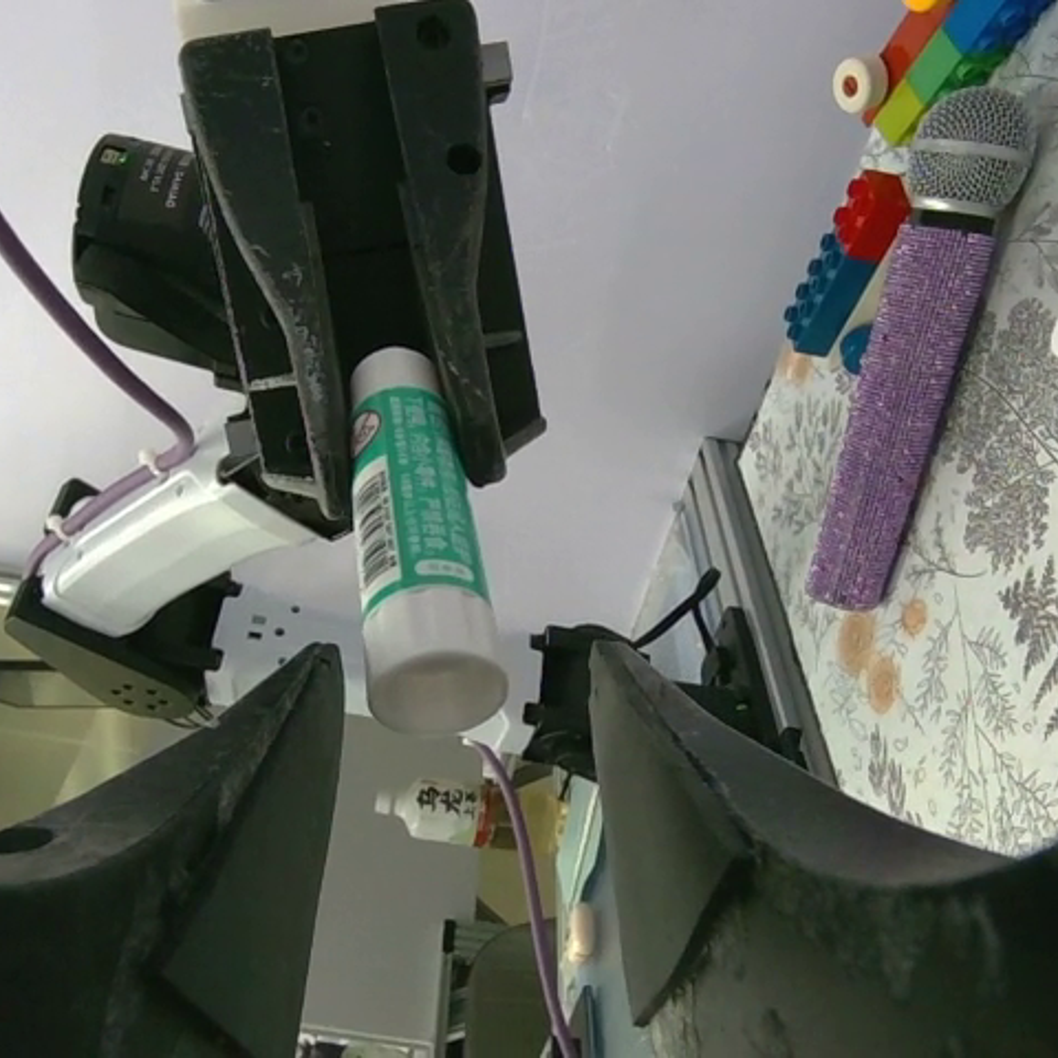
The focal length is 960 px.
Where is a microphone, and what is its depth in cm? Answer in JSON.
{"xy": [970, 164], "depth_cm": 40.0}
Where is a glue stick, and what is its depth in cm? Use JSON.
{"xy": [430, 638], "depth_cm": 12.6}
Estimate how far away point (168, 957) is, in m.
0.065
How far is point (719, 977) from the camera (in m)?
0.071
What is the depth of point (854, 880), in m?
0.048
